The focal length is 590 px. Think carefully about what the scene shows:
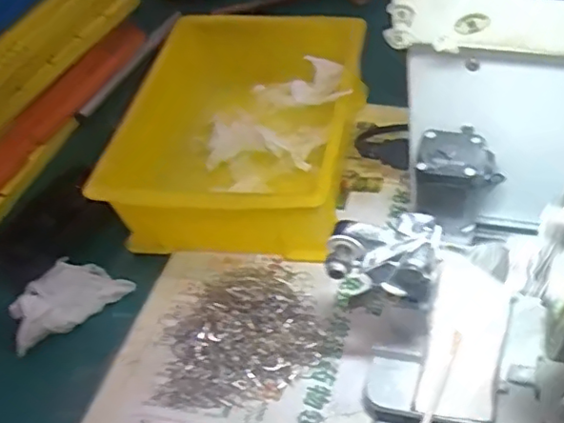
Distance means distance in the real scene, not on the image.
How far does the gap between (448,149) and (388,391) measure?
6.45 inches

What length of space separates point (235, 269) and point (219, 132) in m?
0.135

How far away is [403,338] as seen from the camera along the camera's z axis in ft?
1.227

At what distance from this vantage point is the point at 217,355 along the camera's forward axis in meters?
0.425

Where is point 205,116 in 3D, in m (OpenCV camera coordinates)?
(-0.065, -0.084, 0.580)

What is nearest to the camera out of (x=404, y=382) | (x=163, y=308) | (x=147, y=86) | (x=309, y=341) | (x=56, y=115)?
(x=404, y=382)

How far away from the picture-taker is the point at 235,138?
543mm

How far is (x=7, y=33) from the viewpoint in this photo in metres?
0.575

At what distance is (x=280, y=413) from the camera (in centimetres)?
39.1

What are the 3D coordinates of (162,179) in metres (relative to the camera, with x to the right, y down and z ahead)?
(-0.095, -0.024, 0.530)

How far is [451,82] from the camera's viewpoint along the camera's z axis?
0.373 metres

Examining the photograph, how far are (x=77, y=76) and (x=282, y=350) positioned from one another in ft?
1.207

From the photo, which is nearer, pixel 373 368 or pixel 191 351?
pixel 373 368

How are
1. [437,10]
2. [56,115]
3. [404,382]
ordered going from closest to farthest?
[437,10]
[404,382]
[56,115]

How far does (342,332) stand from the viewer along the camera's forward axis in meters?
0.428

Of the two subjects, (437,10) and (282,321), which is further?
(282,321)

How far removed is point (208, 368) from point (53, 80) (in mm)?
337

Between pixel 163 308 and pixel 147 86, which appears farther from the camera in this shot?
pixel 147 86

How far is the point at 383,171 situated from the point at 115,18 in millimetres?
328

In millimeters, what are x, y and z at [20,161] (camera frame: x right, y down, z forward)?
(-223, -39, 589)

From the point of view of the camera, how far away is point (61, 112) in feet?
2.052

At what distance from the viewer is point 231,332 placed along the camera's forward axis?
0.433 m

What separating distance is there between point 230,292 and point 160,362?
0.228 feet
